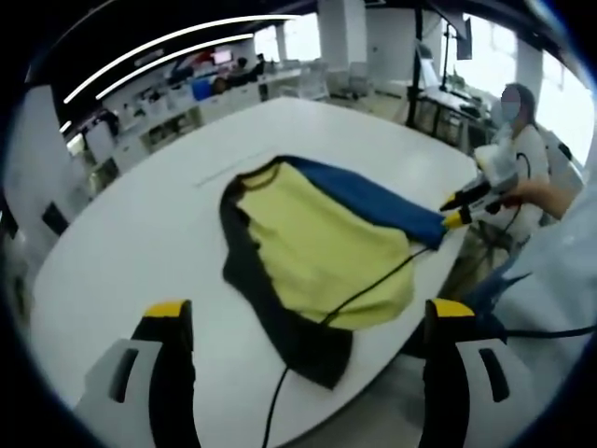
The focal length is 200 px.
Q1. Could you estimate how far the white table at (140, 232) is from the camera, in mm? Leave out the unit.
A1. 383

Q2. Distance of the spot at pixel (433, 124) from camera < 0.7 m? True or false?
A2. false

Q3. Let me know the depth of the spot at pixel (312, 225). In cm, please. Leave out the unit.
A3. 35.2

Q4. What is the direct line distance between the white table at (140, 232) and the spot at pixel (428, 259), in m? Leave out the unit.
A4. 0.650

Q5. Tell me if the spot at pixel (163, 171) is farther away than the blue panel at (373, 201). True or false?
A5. true

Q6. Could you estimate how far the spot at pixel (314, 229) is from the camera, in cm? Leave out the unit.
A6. 34.6

